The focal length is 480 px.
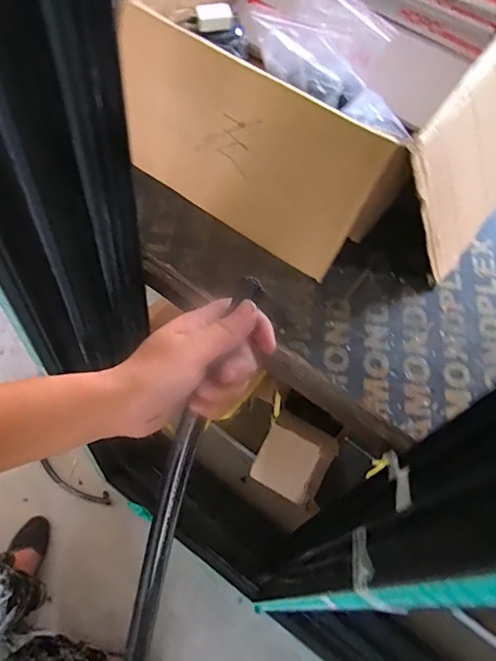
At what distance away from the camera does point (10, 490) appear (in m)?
1.269

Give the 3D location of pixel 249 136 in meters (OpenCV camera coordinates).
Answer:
(0.002, -0.253, 0.621)

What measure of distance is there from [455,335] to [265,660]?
100.2 cm

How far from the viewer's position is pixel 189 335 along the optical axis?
33.7 centimetres

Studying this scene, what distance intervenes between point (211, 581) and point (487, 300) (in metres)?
1.021

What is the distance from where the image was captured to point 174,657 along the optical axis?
121.4 cm

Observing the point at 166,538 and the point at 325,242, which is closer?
the point at 166,538

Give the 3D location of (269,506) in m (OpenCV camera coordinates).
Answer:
(0.057, 0.474, 1.326)

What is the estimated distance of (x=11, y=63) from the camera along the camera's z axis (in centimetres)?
37.5

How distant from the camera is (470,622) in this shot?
1.183 meters

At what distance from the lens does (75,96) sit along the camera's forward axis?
0.422m

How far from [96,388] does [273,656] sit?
1196 mm

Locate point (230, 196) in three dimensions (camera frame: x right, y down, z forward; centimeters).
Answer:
(-2.5, -18.8, 67.0)

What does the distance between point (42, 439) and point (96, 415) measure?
4.3 cm

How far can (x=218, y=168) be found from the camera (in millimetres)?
661

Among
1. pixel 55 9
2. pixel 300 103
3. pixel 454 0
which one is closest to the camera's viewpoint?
pixel 55 9

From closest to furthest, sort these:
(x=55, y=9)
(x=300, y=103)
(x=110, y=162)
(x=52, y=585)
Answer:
1. (x=55, y=9)
2. (x=110, y=162)
3. (x=300, y=103)
4. (x=52, y=585)

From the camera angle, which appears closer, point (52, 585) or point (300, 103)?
point (300, 103)

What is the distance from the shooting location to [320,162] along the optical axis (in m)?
0.593

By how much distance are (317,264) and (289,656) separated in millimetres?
1068

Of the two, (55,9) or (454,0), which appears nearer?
(55,9)

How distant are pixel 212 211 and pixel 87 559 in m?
1.030

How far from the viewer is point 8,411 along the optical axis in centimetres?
31.9
